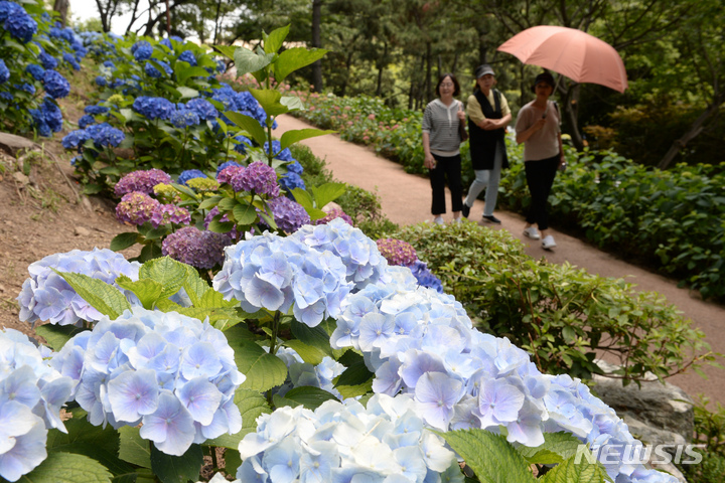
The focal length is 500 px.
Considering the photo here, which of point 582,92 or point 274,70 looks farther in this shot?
point 582,92

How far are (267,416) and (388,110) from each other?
46.1 ft

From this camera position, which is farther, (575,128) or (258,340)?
(575,128)

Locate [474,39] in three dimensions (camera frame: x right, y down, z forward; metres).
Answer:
(4.29, -7.72, 19.08)

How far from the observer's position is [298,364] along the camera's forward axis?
1.44 metres

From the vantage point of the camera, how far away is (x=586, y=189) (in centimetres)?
739

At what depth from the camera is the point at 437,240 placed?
3969 millimetres

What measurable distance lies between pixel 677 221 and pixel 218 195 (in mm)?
6077

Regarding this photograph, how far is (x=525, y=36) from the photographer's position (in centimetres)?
646

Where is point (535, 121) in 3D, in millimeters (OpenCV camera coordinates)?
(1946, -1356, 5621)

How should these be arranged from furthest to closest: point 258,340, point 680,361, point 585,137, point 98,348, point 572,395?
point 585,137 → point 680,361 → point 258,340 → point 572,395 → point 98,348

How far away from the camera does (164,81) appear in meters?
4.87

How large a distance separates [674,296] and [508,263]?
3.23 metres

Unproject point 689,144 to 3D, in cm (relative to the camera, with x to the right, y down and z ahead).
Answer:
(923, -274, 1409)

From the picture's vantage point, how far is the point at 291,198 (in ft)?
10.3

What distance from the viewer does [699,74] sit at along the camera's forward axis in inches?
439

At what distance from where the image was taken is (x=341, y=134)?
1274 cm

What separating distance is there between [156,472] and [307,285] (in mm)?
486

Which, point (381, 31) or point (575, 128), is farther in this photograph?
point (381, 31)

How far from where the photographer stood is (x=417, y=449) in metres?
0.72

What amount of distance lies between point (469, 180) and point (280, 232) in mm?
7194

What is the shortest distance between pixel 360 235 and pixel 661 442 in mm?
2538

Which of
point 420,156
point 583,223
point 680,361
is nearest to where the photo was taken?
point 680,361
